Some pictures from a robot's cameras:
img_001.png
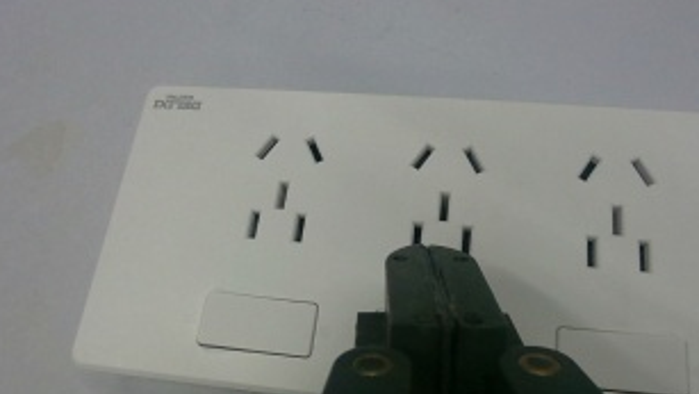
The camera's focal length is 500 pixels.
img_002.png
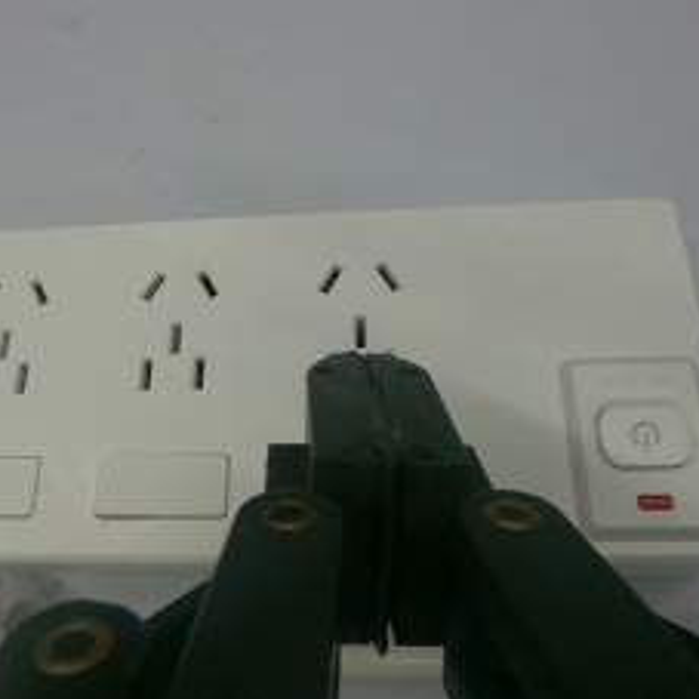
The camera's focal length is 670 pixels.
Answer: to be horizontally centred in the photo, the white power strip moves right.
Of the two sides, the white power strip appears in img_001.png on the right.
